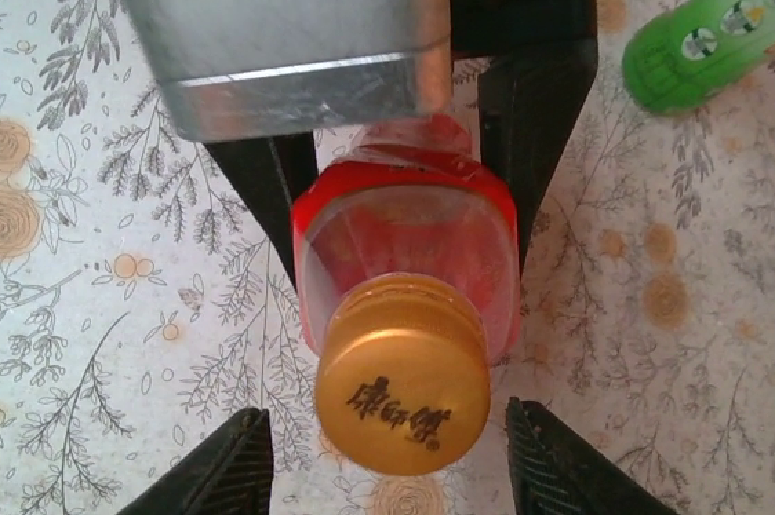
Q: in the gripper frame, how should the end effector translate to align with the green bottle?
Correction is 7.9 inches right and 2.3 inches up.

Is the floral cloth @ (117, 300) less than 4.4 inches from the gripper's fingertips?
No.

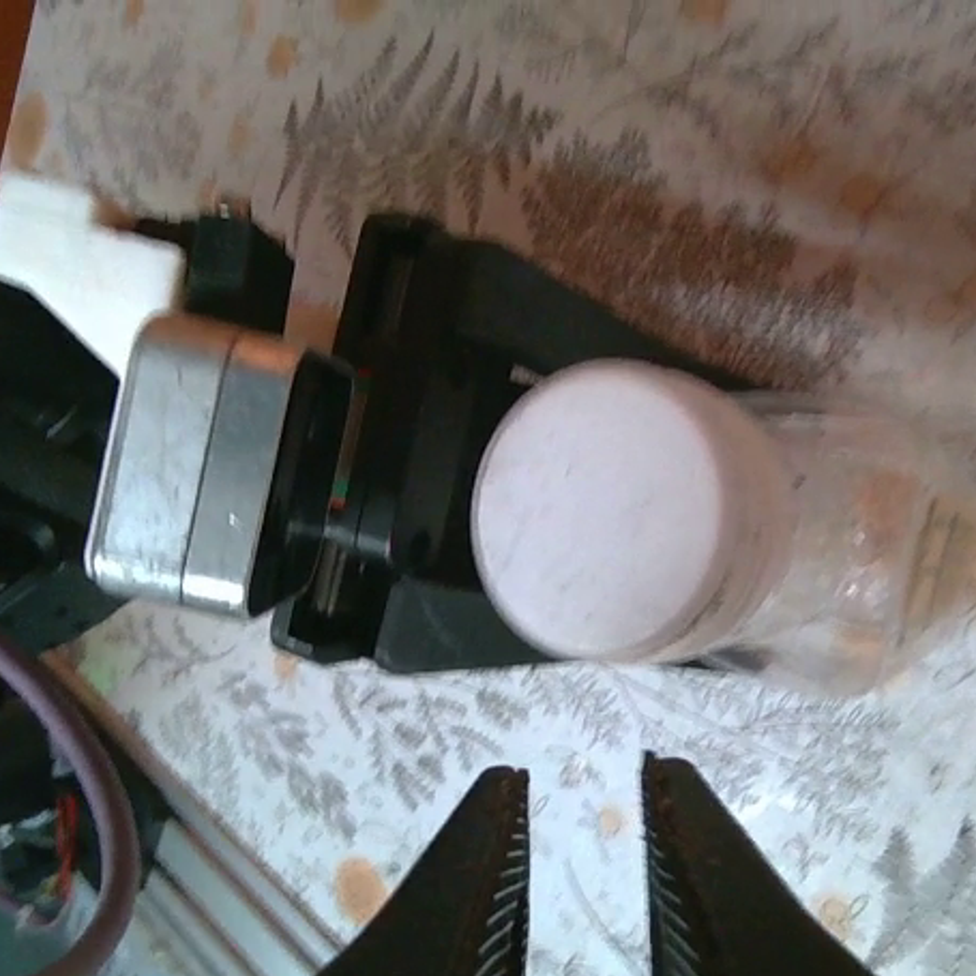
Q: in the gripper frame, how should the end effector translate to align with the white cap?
Correction is 0.2 inches right and 1.1 inches up.

